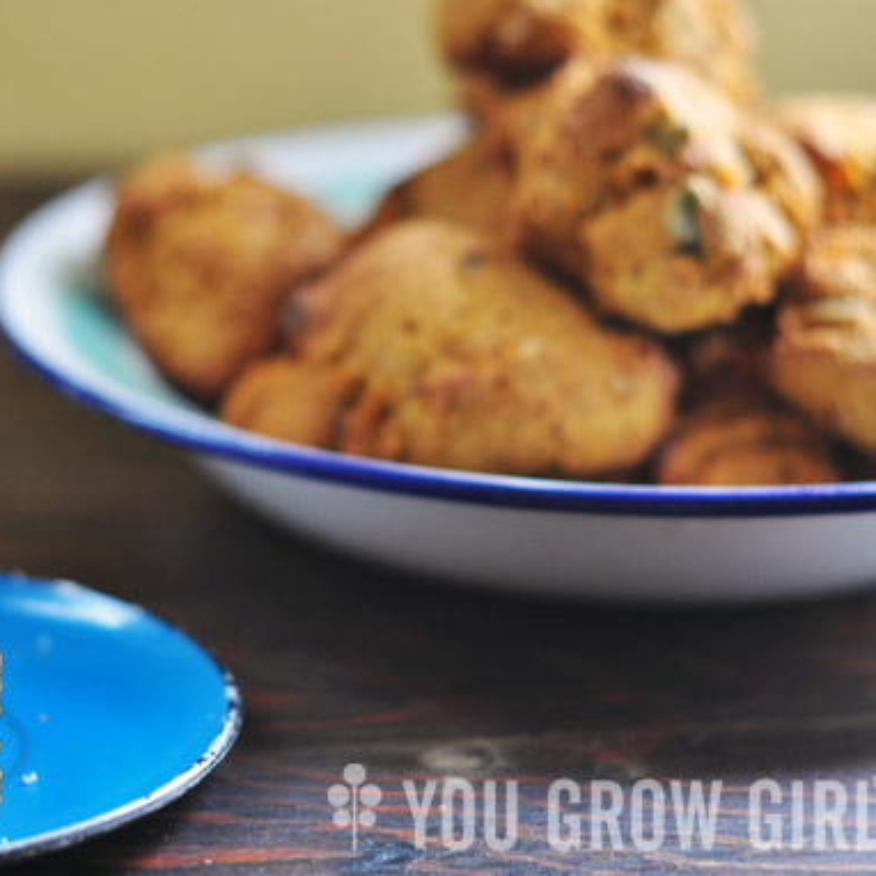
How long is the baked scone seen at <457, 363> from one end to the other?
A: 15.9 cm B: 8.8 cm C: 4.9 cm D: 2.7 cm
B
